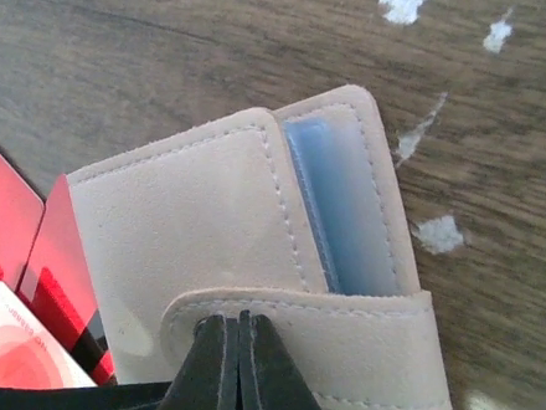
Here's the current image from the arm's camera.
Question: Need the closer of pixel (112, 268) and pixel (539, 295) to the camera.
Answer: Pixel (539, 295)

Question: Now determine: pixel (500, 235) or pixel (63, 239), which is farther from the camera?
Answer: Pixel (63, 239)

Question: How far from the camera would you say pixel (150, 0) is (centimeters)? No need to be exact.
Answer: About 12 cm

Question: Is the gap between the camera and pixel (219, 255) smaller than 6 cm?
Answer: No

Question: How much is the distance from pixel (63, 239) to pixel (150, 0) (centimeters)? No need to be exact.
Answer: About 8 cm

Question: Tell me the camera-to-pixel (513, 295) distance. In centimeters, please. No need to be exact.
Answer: About 9 cm

